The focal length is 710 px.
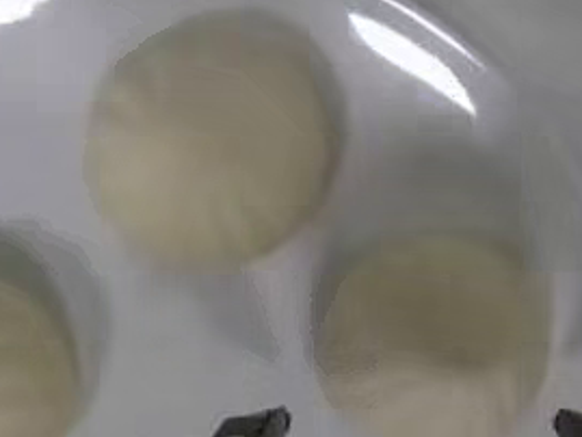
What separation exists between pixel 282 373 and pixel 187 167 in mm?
81

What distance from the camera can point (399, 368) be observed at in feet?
0.844

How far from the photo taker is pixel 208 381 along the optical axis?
0.850ft

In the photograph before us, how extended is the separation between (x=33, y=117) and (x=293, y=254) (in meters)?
0.100

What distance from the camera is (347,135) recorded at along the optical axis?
0.260m

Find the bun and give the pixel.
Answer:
(433, 340)

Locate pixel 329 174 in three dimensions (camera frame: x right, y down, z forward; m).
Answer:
(0.015, -0.016, 0.258)

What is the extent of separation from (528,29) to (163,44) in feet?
0.463

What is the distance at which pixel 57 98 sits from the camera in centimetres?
26.0

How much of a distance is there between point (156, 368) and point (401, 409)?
90mm

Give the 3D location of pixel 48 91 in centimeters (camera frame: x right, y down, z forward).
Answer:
(-8.1, -4.3, 25.9)

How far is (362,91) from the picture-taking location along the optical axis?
25.7 centimetres

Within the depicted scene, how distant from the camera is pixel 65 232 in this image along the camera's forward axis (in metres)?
0.261

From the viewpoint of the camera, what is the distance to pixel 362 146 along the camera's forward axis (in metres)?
0.260

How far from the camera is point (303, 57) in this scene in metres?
0.256
